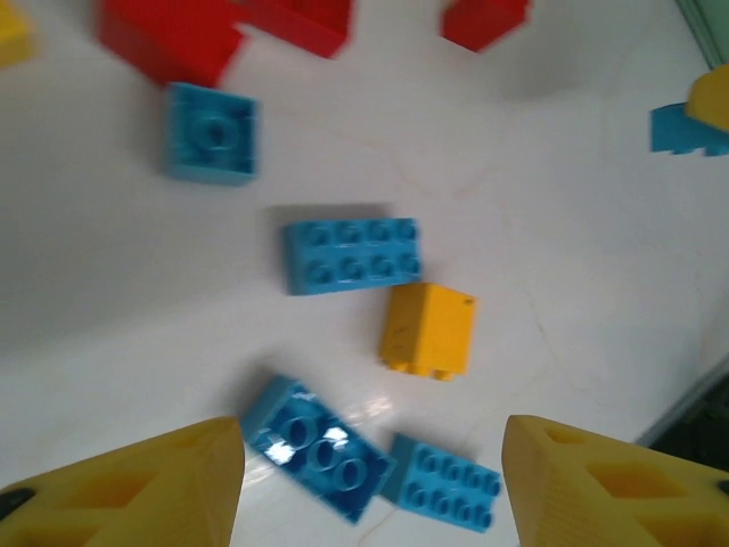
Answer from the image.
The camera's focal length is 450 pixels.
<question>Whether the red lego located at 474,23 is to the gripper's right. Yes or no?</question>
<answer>yes</answer>
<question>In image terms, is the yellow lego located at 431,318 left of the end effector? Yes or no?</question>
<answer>no</answer>
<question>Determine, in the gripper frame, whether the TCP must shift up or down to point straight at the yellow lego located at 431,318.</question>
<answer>down</answer>
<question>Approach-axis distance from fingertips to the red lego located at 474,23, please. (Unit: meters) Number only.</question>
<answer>0.215</answer>
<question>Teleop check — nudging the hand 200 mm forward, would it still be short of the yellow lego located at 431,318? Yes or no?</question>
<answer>no</answer>
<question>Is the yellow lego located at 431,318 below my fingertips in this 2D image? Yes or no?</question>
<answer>no</answer>
